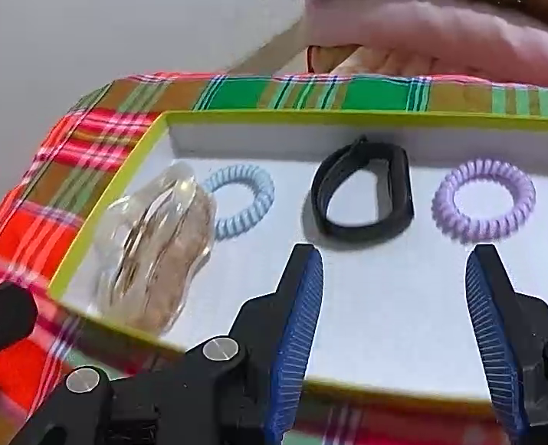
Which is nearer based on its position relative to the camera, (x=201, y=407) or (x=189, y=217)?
(x=201, y=407)

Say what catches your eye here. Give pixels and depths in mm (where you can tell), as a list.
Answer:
- pink quilt [471,33]: 380 mm
- black band [364,194]

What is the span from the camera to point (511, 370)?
0.241 feet

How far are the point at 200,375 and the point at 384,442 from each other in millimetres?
129

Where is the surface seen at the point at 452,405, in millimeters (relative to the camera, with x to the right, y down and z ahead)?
(62, 71, 160)

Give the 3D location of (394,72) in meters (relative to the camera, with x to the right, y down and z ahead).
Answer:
(0.125, -0.159, 0.471)

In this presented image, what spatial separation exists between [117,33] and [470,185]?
2.978 ft

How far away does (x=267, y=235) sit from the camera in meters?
0.26

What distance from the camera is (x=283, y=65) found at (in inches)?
51.06

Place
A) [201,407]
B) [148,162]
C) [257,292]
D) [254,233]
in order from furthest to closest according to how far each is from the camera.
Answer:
[148,162] > [254,233] > [257,292] > [201,407]

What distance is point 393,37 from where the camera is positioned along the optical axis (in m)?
0.43

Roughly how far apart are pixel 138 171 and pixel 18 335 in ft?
0.58

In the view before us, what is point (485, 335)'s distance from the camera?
0.311ft

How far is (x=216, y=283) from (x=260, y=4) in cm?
107.8

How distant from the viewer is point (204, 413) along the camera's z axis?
2.85 inches

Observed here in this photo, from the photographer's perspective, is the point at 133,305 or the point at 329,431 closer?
the point at 329,431

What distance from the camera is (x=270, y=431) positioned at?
7.4 centimetres

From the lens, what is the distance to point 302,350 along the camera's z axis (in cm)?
9.8
